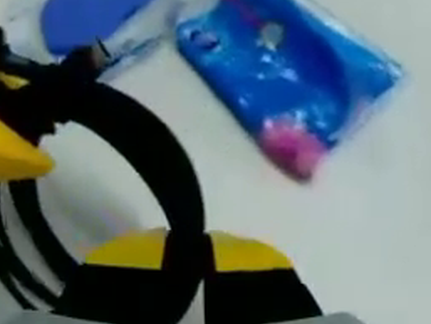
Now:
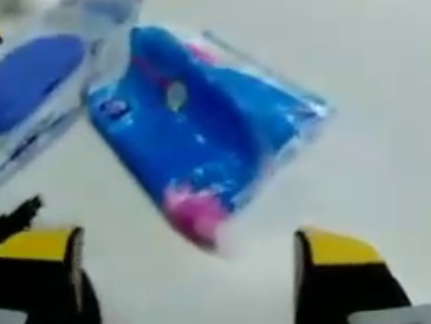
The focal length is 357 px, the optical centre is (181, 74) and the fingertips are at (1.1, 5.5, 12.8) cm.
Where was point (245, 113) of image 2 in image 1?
[343, 61]
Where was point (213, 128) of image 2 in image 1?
[309, 71]
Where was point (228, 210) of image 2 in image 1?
[326, 147]
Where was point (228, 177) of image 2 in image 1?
[323, 117]
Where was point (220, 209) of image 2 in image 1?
[318, 144]
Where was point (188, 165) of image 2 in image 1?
[285, 101]
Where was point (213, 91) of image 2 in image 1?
[315, 36]
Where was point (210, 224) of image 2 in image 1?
[309, 156]
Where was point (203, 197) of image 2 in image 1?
[299, 132]
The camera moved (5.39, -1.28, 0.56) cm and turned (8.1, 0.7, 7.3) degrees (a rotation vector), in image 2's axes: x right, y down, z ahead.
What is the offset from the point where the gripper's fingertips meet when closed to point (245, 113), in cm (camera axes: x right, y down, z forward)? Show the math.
In image 1: (343, 61)
Lens distortion: too large to triangulate
Depth by eye ≈ 17.6 cm
Right of the camera = (x - centre x) · depth / focal length = (245 - 181) · 17.6 / 357 = 3.2 cm
Down from the camera = (y - centre y) · depth / focal length = (113 - 74) · 17.6 / 357 = 1.9 cm
From the fingertips = (right, down, depth) - fingertips = (3.2, 1.9, 17.6) - (1.1, 5.5, 12.8) = (2.1, -3.6, 4.8) cm
Between the fingers? no
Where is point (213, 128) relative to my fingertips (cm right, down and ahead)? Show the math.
In image 1: (309, 71)
Lens distortion: small
With the camera's turn undone = (309, 71) rotated by (-8.1, -0.7, -7.3) degrees = (307, 105)
Parallax in x = 307 - 213 = 94 px
Pixels from centre = 307 - 181 = 126 px
Depth = (focal length · move right - pixels from centre · move ahead) / parallax = (357 · 5.39 - 126 · 0.56) / 94 = (1924.23 - 70.56) / 94 = 1853.67 / 94 = 19.7 cm
Right of the camera = (x - centre x) · depth / focal length = (213 - 181) · 19.7 / 357 = 1.8 cm
Down from the camera = (y - centre y) · depth / focal length = (128 - 74) · 19.7 / 357 = 3.0 cm
From the fingertips = (right, down, depth) - fingertips = (1.8, 3.0, 19.7) - (1.1, 5.5, 12.8) = (0.7, -2.5, 6.9) cm
Between the fingers? no
